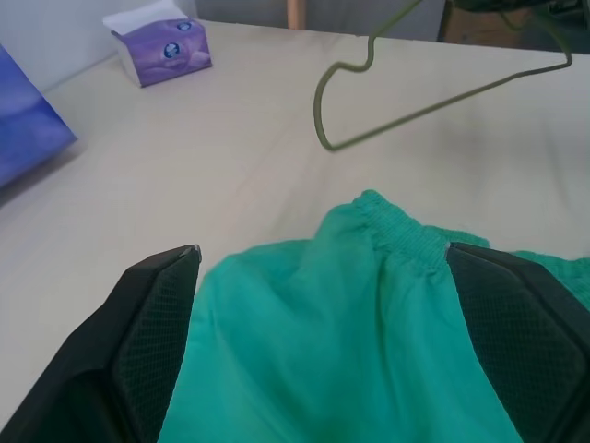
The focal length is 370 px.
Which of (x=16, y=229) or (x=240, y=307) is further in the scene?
(x=16, y=229)

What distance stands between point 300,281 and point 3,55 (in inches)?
14.36

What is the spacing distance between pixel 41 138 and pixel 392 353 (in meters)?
0.387

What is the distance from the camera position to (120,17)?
527 millimetres

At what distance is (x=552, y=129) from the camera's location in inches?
15.13

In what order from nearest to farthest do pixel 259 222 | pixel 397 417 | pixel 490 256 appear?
1. pixel 490 256
2. pixel 397 417
3. pixel 259 222

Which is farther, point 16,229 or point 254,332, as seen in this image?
point 16,229

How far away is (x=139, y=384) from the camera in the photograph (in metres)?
0.065

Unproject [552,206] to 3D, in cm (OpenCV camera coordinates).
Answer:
(22.1, -1.5, 30.6)

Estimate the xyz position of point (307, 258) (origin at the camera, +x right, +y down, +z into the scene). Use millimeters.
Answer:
(8, 22, 225)

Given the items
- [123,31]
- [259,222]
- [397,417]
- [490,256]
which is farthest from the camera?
[123,31]

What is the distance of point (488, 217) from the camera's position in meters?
0.301

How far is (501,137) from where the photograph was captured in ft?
1.247

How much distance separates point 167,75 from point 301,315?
481 mm

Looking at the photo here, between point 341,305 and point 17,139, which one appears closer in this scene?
point 341,305

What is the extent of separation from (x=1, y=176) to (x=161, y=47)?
29.6cm

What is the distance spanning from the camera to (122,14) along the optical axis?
20.99 inches

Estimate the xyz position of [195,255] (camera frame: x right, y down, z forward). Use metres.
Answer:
(-0.028, 0.009, 0.103)

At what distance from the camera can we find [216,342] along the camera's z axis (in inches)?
7.55

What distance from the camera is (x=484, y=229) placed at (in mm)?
292

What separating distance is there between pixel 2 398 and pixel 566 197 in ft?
1.466

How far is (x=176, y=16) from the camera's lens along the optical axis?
549 mm

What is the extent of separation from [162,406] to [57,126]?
403mm
